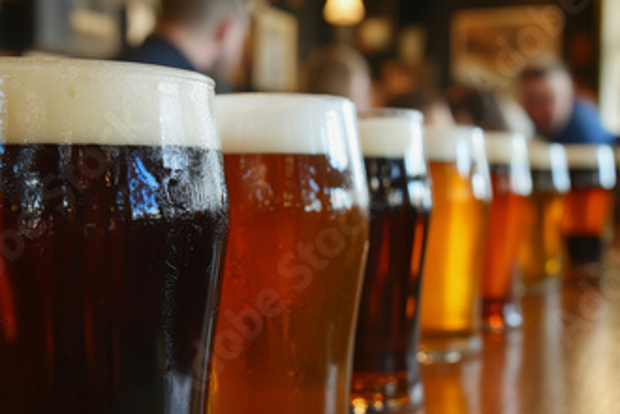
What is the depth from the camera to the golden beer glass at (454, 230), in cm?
115.0
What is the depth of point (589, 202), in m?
2.197
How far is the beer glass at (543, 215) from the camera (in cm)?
176.8
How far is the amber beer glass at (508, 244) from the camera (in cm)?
139.4
